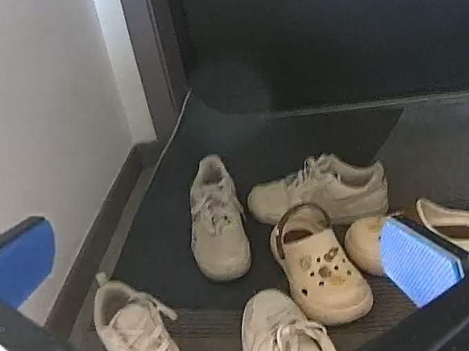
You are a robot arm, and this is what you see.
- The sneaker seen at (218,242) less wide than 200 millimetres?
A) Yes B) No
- A) Yes
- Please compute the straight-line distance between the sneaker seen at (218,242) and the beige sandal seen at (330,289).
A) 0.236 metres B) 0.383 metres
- A) 0.236 metres
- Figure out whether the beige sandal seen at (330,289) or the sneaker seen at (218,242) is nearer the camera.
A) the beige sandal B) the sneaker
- A) the beige sandal
